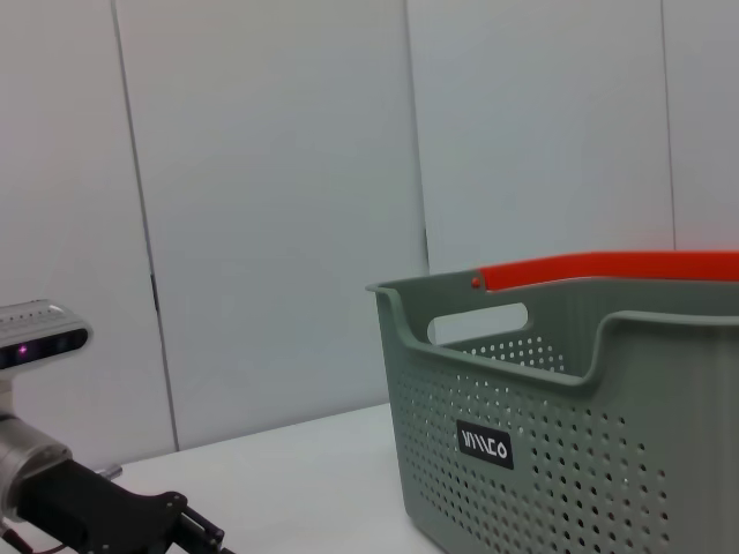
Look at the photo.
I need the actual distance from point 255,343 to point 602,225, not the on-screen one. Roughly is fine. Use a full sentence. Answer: Point 602,225 lies at a distance from point 255,343 of about 45 cm.
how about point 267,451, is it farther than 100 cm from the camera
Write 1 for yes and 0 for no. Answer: 0
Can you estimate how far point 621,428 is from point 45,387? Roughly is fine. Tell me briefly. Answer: Going straight from point 45,387 to point 621,428 covers 70 cm.
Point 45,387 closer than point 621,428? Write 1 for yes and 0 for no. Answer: 0
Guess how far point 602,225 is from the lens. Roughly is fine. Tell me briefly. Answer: From the lens, point 602,225 is about 69 cm away.
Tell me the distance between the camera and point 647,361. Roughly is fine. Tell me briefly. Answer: The camera's distance to point 647,361 comes out to 31 cm.
